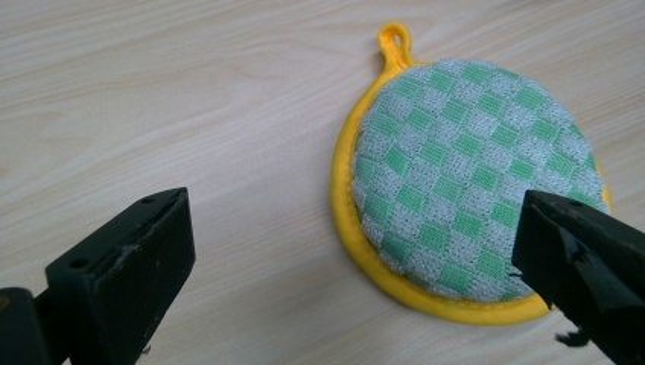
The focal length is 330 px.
> Which would the camera see as farther away: the surface at (57, 19) or the surface at (428, 119)? Format: JSON
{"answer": "surface at (57, 19)"}
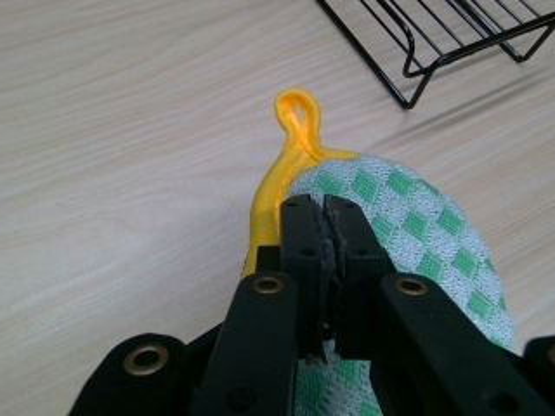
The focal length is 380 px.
> Which would the camera see as farther away: the surface at (104, 240) or the surface at (181, 42)? Format: JSON
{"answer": "surface at (181, 42)"}
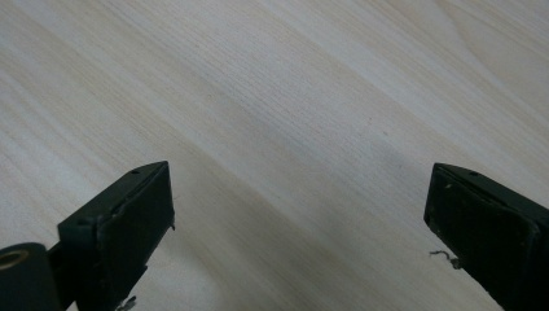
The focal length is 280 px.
> Which would the camera see as farther away: the surface at (386, 33) or the surface at (358, 268)? Format: JSON
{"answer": "surface at (386, 33)"}
